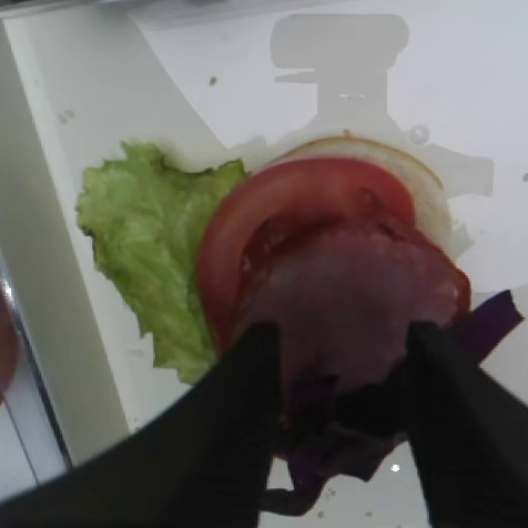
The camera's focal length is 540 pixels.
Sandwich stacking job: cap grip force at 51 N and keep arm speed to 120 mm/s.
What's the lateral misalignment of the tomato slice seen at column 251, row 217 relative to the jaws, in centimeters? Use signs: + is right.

-2.4

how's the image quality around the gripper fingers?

Dark and blurry.

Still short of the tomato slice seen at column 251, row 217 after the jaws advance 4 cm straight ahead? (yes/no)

No

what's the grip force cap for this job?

The grip force cap is 51 N.

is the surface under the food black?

No, it's white.

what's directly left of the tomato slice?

A leafy piece of green lettuce is just left of the tomato slice.

